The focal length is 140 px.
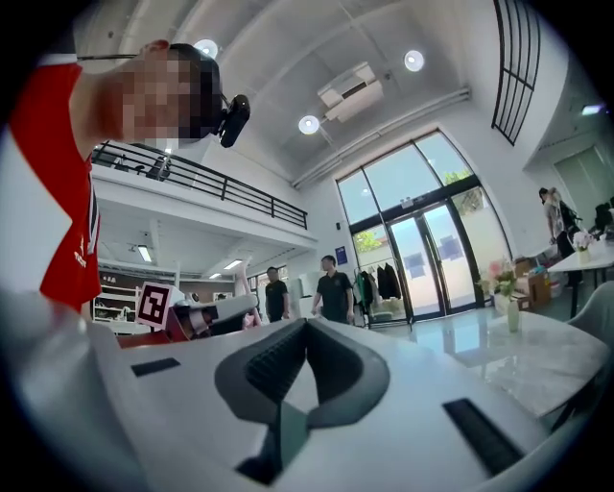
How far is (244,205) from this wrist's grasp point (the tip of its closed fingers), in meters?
3.412

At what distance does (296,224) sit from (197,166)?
9.542ft

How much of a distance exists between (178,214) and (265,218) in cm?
167.4

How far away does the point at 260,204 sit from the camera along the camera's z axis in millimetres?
3333

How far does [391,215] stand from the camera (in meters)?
3.214

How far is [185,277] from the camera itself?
4.947 m

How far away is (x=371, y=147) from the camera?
134.63 inches

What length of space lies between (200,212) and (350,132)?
4.596 m

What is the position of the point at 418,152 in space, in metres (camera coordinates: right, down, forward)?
(2.912, -2.491, 2.898)

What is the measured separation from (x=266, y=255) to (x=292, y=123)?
4284 millimetres

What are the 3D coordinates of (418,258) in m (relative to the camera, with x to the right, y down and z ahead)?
(2.430, 0.267, 2.759)

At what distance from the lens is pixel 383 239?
330.9 cm

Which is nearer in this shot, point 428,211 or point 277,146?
point 428,211

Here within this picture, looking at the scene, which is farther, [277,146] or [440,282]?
[277,146]

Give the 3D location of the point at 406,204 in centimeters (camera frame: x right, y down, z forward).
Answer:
(228.7, -98.5, 296.9)

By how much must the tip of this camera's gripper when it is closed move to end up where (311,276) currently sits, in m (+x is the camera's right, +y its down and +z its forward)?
(0.064, 0.767, 3.745)

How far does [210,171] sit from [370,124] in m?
4.431

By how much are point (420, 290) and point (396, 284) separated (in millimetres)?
713

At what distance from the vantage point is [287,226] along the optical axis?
347.6 cm

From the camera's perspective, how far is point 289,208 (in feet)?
13.802

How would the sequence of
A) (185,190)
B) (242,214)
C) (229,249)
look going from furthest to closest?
(229,249) → (242,214) → (185,190)

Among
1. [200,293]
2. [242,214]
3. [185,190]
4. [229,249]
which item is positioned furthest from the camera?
[200,293]

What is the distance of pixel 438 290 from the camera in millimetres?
2366

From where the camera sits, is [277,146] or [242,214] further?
[277,146]

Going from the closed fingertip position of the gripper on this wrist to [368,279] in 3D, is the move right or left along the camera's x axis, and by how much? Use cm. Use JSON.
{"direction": "right", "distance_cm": 127.4}

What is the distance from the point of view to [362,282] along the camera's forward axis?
115.82 inches

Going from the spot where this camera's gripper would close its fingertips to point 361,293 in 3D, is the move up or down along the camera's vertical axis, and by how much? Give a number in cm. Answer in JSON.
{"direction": "down", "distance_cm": 95.6}
